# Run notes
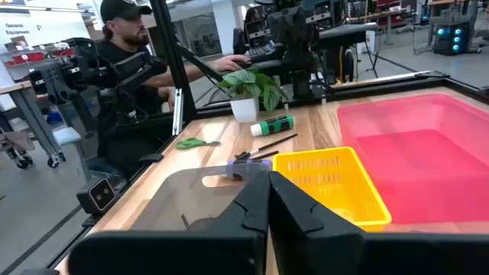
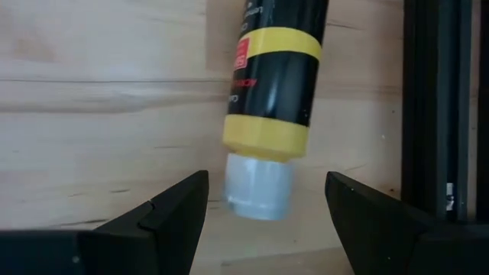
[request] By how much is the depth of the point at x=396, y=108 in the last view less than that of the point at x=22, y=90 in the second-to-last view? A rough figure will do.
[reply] 2.4 m.
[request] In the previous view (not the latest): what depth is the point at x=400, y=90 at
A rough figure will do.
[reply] 0.7 m.
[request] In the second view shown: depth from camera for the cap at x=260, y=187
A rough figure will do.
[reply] 0.1 m.
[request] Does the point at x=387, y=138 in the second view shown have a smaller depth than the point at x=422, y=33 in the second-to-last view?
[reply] Yes.
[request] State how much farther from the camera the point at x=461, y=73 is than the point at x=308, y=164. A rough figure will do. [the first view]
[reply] 2.8 m.
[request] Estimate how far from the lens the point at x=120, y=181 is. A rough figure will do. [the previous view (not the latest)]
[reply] 0.5 m.
